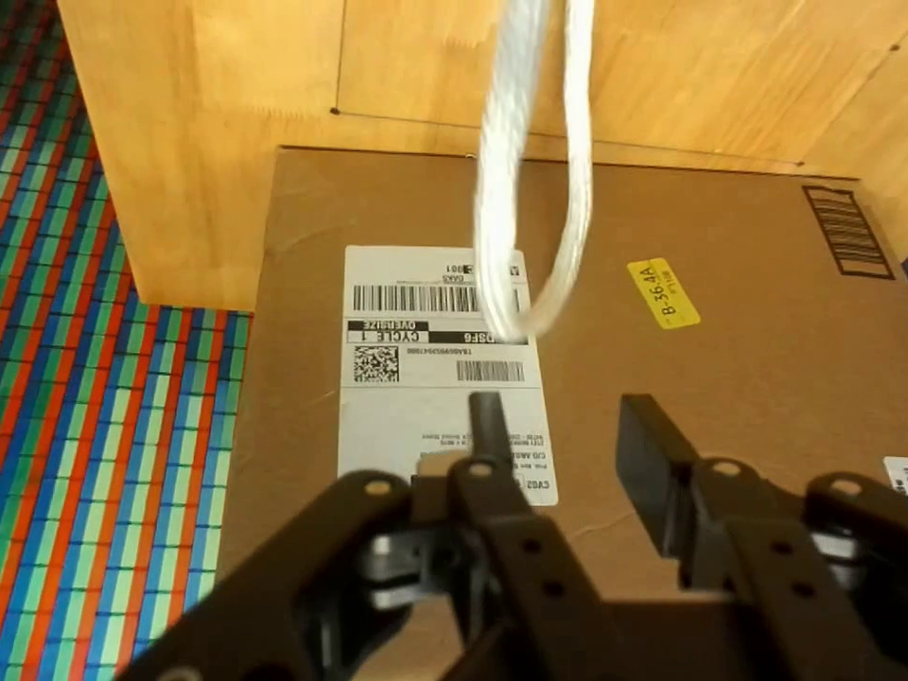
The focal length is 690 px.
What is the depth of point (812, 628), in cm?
8.0
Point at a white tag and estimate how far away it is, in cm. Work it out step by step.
Position in the image: (424, 357)
Edge pixels: (342, 371), (540, 377)
Apparent size = sqrt((540 - 342)^2 + (377 - 371)^2) = 198 px
Real size ≈ 10.2 cm
Depth = focal length * real size / apparent size = 690 * 10.2 / 198 = 35.5 cm
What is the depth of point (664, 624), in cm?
9.1
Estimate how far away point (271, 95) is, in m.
0.406
